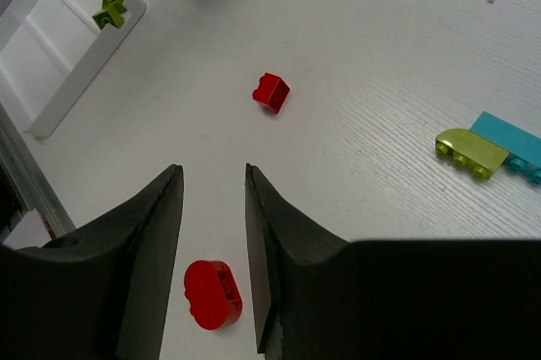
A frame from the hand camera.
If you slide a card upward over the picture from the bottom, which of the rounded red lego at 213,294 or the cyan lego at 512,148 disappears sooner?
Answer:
the rounded red lego
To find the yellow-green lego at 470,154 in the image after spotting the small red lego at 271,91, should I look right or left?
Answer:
right
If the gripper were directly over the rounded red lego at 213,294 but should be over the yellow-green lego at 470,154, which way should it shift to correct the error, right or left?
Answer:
right
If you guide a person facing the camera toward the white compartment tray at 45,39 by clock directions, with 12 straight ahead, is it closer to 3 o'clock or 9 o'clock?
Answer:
3 o'clock
